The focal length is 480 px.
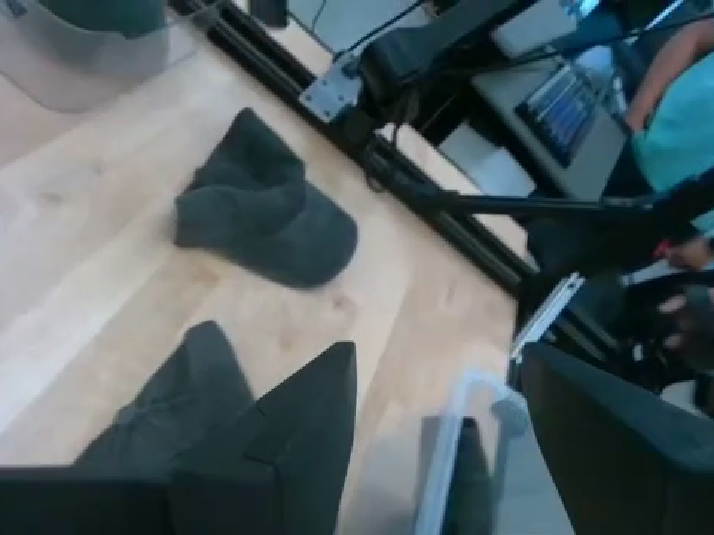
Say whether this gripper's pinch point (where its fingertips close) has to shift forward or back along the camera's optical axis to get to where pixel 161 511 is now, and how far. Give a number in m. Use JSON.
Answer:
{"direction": "back", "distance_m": 0.071}

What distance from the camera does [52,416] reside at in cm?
33.6

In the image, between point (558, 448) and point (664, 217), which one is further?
point (664, 217)

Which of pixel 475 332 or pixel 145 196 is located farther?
pixel 475 332

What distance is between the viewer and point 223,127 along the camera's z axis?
0.565 metres

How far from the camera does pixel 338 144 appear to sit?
0.666 metres

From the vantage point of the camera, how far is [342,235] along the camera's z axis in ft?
1.744

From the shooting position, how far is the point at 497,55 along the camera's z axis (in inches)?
34.63

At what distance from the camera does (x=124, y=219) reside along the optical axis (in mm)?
440

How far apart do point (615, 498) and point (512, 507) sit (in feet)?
1.510

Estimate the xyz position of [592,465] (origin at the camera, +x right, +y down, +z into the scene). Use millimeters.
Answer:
(38, 32, 74)

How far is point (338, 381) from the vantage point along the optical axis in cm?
8.6

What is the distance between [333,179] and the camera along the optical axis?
0.632 meters

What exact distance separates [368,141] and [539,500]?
47.9 cm

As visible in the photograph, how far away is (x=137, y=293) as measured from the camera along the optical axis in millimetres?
412

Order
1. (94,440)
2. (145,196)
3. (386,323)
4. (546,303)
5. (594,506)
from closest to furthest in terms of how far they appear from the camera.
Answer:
(594,506) < (94,440) < (145,196) < (386,323) < (546,303)

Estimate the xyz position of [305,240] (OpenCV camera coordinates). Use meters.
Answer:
(-0.052, -0.028, 0.498)

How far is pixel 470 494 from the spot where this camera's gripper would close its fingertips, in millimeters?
295

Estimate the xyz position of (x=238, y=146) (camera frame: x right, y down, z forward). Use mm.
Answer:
(-128, -132, 534)

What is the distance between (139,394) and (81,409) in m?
0.037

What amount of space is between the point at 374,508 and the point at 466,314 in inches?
11.78

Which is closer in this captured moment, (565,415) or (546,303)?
(565,415)

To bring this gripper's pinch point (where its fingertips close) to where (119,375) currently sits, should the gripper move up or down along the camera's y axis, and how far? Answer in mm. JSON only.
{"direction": "down", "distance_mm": 61}

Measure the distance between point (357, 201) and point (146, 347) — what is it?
13.00 inches

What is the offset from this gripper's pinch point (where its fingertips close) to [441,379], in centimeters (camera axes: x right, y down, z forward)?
(8.3, 11.3, 45.7)

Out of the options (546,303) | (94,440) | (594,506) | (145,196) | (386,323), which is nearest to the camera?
(594,506)

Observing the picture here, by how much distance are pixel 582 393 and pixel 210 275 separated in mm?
422
